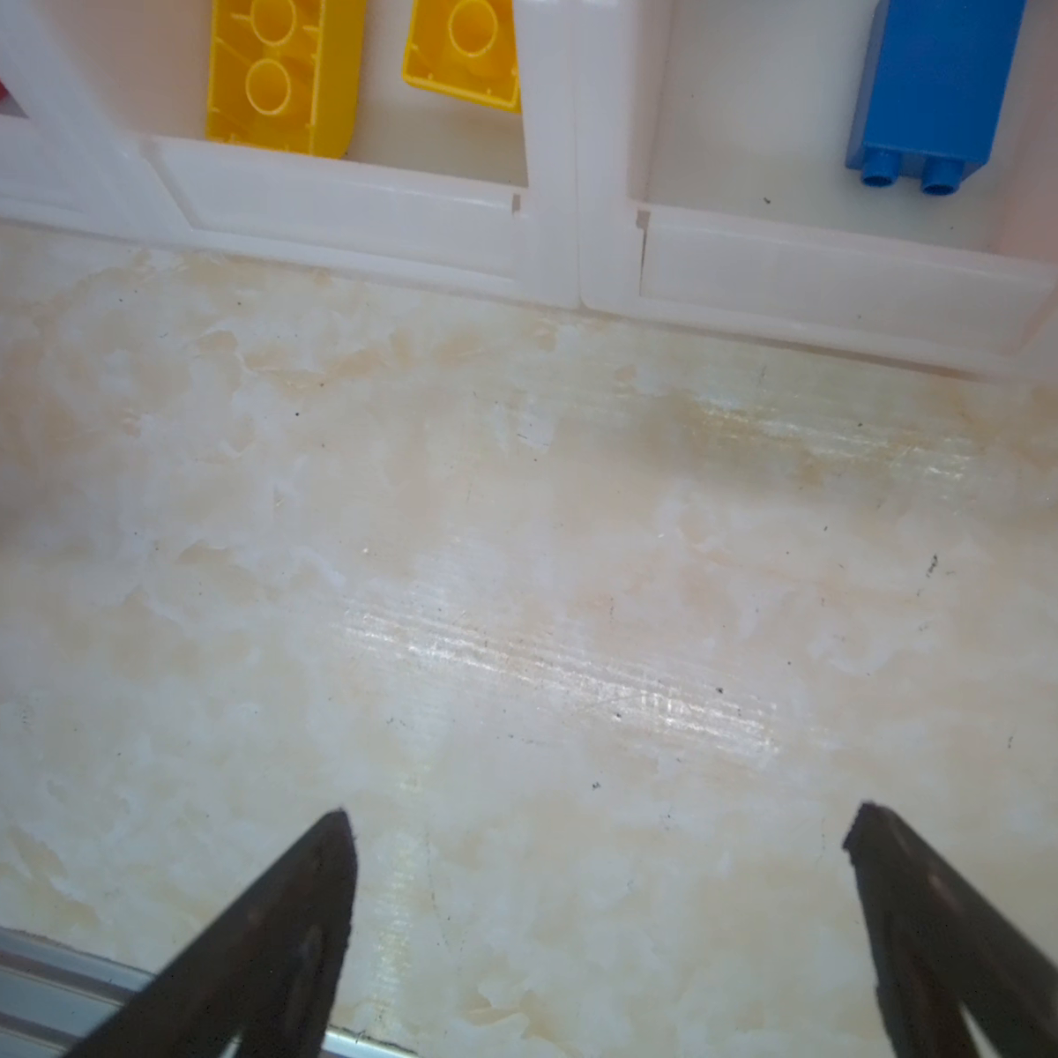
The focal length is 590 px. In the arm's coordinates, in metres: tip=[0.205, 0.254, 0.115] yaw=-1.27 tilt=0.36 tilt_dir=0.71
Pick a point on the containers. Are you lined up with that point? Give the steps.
Containers: at (345, 219)
Where the gripper would land: (640, 624)
Gap right in the picture ≈ -0.072 m
Gap up in the picture ≈ 0.109 m
Picture right, in the arm's axes = (cos(yaw), sin(yaw)) = (cos(-1.27), sin(-1.27)) = (0.296, -0.955)
Picture up, in the arm's axes = (-sin(yaw), cos(yaw)) = (0.955, 0.296)
Move = gap right × picture right + gap up × picture up = -0.072 × (0.296, -0.955) + 0.109 × (0.955, 0.296) = (0.083, 0.101) m
Goal = tip + move = (0.205, 0.254) + (0.083, 0.101) = (0.288, 0.355) m
Length of the move = √(0.083² + 0.101²) = 0.131 m
Lined up (within 0.02 m)? 0.131 ≥ 0.02, so no
